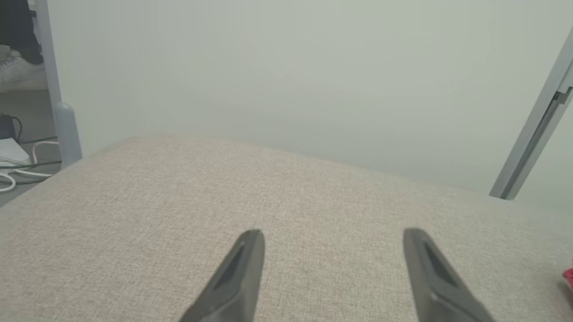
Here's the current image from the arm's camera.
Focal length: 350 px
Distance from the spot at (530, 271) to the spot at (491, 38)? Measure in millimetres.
495
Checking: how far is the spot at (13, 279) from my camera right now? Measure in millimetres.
240
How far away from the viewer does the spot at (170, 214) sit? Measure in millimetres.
315
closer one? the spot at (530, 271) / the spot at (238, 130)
spot at (530, 271)
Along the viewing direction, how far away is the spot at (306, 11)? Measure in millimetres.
670
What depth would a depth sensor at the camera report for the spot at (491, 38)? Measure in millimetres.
623
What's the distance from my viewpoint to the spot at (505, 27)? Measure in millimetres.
611
